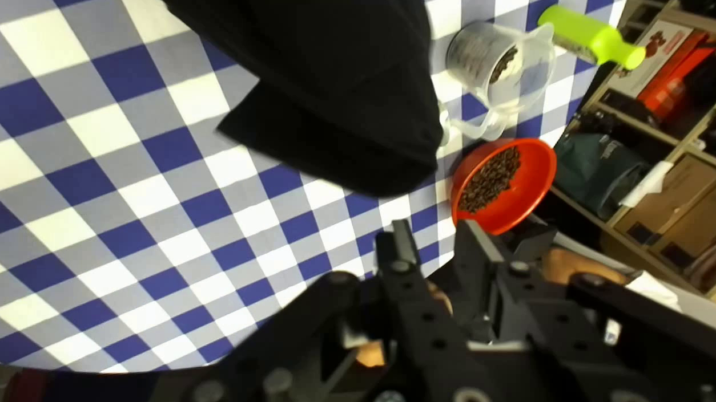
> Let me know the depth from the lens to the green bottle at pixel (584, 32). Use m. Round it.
0.46
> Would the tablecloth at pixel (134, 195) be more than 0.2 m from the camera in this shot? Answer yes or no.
Yes
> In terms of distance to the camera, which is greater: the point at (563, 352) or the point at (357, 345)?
point at (357, 345)
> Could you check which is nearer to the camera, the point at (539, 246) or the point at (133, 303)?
point at (133, 303)
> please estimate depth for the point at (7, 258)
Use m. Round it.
0.43
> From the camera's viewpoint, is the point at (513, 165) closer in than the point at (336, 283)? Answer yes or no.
No
